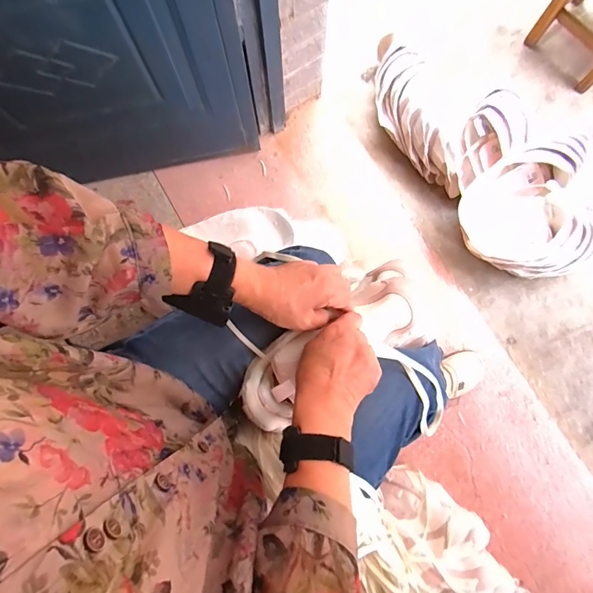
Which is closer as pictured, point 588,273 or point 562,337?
point 562,337

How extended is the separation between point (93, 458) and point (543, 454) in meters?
0.96

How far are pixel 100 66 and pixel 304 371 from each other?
645mm

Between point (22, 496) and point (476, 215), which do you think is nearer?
point (22, 496)

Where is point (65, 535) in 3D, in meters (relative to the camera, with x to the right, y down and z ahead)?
(-0.111, 0.115, 0.186)

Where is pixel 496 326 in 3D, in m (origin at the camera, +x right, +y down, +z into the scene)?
(0.481, 0.072, 0.927)

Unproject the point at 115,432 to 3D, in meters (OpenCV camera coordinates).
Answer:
(-0.127, 0.095, 0.269)

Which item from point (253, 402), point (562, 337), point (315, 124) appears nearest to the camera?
point (253, 402)

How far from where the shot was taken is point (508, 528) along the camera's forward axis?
2.721ft

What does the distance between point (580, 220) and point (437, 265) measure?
30.3 cm

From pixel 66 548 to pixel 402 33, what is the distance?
48.92 inches

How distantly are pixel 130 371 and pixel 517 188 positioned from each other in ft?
2.99

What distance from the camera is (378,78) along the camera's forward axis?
101.7 cm

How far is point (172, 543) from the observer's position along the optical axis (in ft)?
0.76

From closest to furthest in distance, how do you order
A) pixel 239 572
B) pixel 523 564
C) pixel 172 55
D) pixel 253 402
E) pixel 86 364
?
pixel 239 572 → pixel 86 364 → pixel 253 402 → pixel 172 55 → pixel 523 564

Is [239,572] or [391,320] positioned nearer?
[239,572]

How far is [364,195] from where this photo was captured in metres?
1.00

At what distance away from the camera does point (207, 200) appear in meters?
1.02

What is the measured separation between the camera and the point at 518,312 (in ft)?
3.08

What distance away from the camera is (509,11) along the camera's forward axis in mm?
1113

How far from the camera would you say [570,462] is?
86.5 centimetres

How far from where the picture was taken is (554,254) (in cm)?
80.7

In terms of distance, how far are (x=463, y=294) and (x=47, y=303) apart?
0.89m
